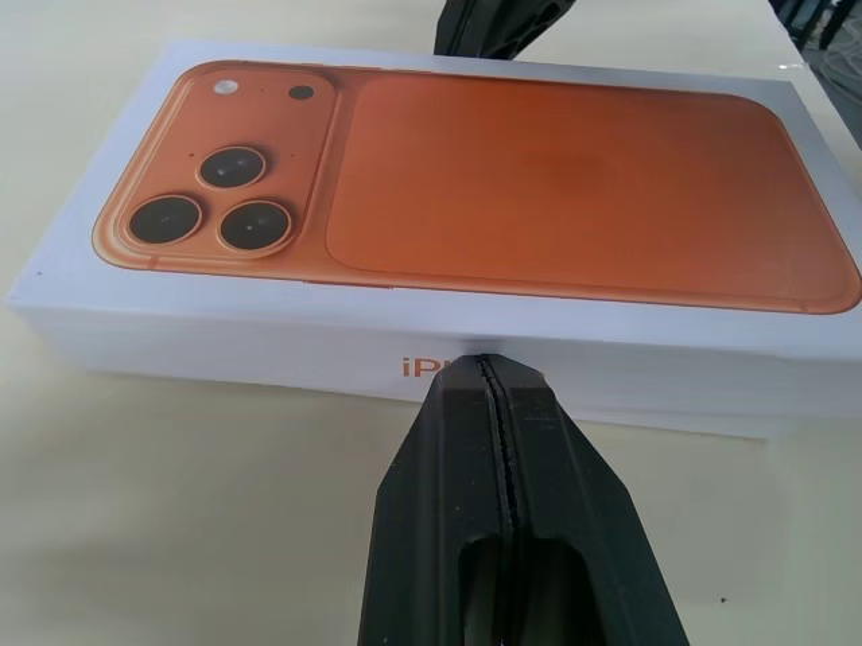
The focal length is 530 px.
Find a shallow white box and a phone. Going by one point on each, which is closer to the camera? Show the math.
Shallow white box: at (671, 366), depth ≈ 9.9 cm
Phone: at (315, 174), depth ≈ 12.0 cm
Depths: 9.9 < 12.0
Answer: shallow white box
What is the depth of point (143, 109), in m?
0.134
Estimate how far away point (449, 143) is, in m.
0.126
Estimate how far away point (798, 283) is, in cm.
10.2
